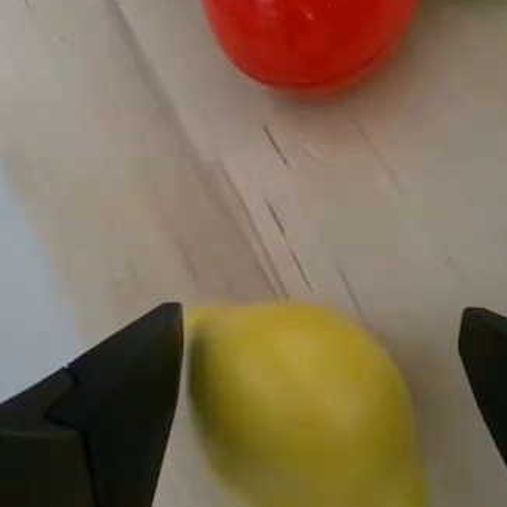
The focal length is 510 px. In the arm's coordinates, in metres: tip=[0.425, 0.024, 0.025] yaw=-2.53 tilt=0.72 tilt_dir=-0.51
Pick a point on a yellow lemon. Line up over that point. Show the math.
Yellow lemon: at (305, 411)
Where the gripper would land: (317, 326)
Error right in the image ~ 0.000 m
Error up in the image ~ -0.018 m
Image right, in the arm's axes = (cos(yaw), sin(yaw)) = (cos(-2.53), sin(-2.53)) = (-0.819, -0.574)
Image up, in the arm's axes = (-sin(yaw), cos(yaw)) = (0.574, -0.819)
Move = error right * image right + error up * image up = 0.000 * (-0.819, -0.574) + (-0.018) * (0.574, -0.819) = (-0.010, 0.015) m
Goal = tip + move = (0.425, 0.024) + (-0.010, 0.015) = (0.415, 0.039) m
Length of the move = sqrt((-0.010)**2 + 0.015**2) = 0.018 m
Lined up before moving (within 0.02 m)? 0.018 < 0.02, so yes
